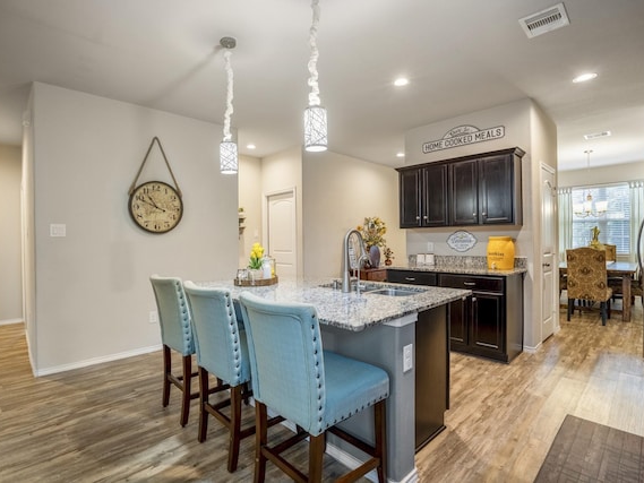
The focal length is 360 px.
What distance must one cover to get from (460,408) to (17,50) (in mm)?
4224

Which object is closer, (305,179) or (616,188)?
(305,179)

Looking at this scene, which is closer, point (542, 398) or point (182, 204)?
point (542, 398)

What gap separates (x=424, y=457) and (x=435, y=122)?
3.79 metres

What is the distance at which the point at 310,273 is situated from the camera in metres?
5.65

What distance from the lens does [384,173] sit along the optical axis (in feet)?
23.7

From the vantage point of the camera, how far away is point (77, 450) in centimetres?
205

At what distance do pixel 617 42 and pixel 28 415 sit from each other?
507 centimetres

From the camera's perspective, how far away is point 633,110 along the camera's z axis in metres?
4.33

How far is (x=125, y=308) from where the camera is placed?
369 centimetres

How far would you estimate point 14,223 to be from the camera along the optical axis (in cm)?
520

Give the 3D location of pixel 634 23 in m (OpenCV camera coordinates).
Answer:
(2.13, -1.49, 2.52)

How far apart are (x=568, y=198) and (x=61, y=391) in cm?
949

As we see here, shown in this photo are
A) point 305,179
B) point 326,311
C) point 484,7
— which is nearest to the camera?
point 326,311

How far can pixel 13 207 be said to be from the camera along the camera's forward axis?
5.19 meters

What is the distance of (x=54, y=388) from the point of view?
289 centimetres

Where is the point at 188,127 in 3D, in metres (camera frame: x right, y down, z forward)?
(-1.59, -1.36, 4.20)

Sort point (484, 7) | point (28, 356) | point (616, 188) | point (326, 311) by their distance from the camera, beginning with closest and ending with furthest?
point (326, 311)
point (484, 7)
point (28, 356)
point (616, 188)

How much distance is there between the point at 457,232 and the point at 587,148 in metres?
3.56

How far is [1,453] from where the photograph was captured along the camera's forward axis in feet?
6.62

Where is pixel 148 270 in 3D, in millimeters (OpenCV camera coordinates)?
(-1902, 323, 3867)

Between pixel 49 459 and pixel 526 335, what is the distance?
4.19 m

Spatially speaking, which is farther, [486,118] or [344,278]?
[486,118]
